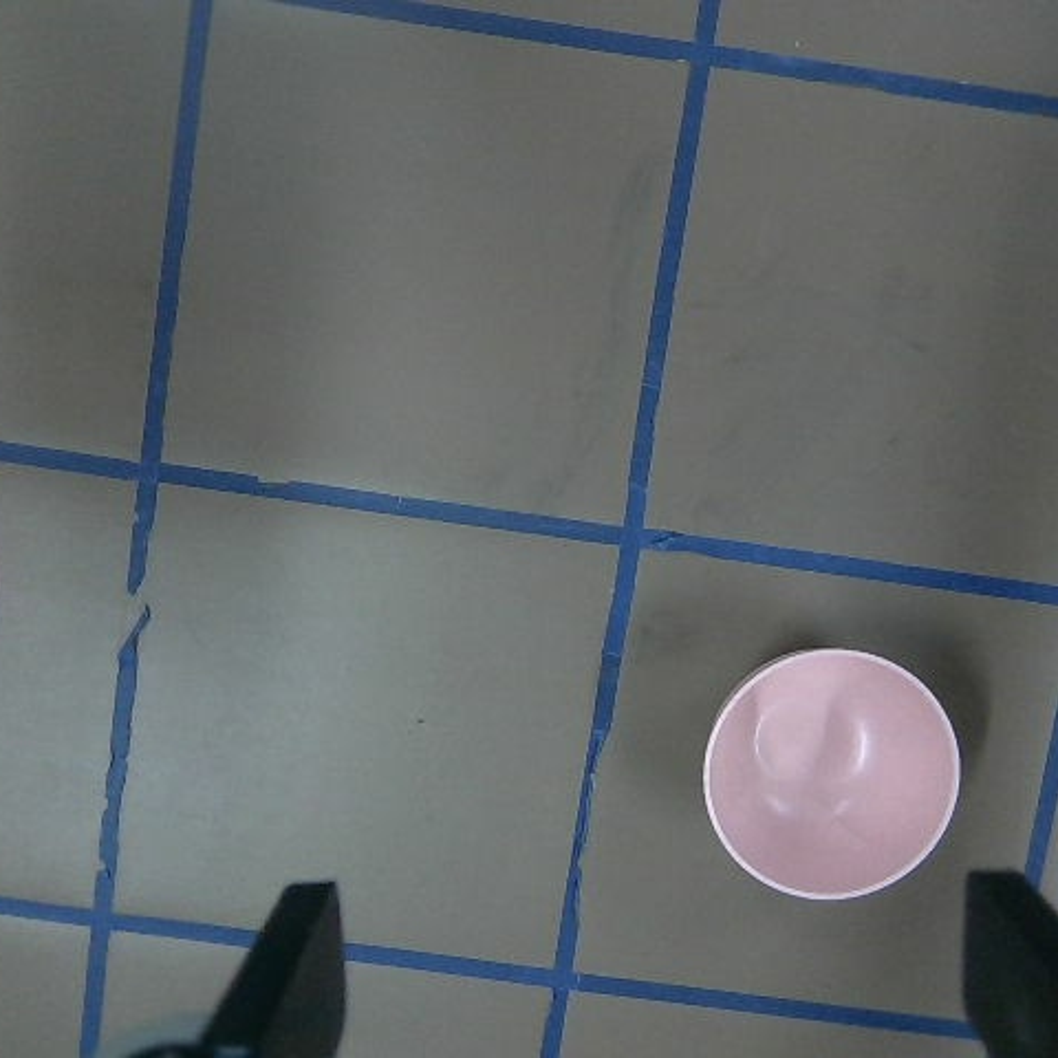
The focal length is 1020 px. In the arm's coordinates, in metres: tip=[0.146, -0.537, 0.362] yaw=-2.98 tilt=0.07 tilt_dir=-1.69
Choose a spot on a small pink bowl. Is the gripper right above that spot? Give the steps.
Small pink bowl: at (834, 750)
Going straight down, the gripper lands at: (587, 620)
Gap right in the image ≈ 0.125 m
Gap up in the image ≈ -0.070 m
Image right, in the arm's axes = (cos(yaw), sin(yaw)) = (cos(-2.98), sin(-2.98)) = (-0.987, -0.161)
Image up, in the arm's axes = (-sin(yaw), cos(yaw)) = (0.161, -0.987)
Move = gap right · image right + gap up · image up = 0.125 · (-0.987, -0.161) + (-0.070) · (0.161, -0.987) = (-0.135, 0.049) m
Target = tip + move = (0.146, -0.537) + (-0.135, 0.049) = (0.011, -0.488) m
Length of the move = √((-0.135)² + 0.049²) = 0.144 m
Lined up (within 0.02 m)? 0.144 ≥ 0.02, so no
